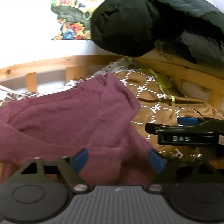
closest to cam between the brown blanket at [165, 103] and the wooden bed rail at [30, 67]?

The brown blanket.

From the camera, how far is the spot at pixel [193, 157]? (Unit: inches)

8.2 in.

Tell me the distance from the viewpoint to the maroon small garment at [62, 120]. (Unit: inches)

12.6 in.

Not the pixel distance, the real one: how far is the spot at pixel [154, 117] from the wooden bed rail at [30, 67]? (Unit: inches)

20.3 in.

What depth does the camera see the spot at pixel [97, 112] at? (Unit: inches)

14.1 in.

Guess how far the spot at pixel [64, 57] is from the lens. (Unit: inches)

19.7 in.

